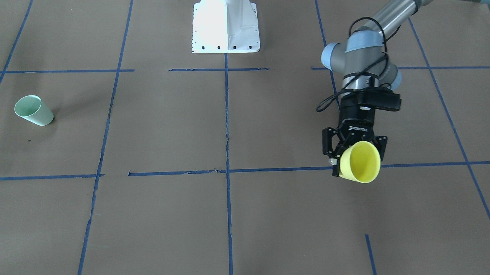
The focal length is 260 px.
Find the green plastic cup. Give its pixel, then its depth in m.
(32, 107), 0.843 m
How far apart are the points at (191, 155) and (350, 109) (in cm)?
50.3
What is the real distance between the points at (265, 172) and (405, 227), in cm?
44.7
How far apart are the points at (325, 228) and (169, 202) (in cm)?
46.9
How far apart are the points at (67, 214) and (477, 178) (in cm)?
127.1
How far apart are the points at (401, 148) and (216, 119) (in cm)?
63.6
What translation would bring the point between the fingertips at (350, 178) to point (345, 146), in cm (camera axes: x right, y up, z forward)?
-1.5, 7.0, -1.1
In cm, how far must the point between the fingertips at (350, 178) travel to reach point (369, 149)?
7.7
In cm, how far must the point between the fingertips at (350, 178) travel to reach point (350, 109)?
14.9
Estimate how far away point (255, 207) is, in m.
0.789
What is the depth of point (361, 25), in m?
0.753
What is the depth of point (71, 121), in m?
0.879
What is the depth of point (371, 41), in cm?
57.6
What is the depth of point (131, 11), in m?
1.089
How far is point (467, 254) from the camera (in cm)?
76.4
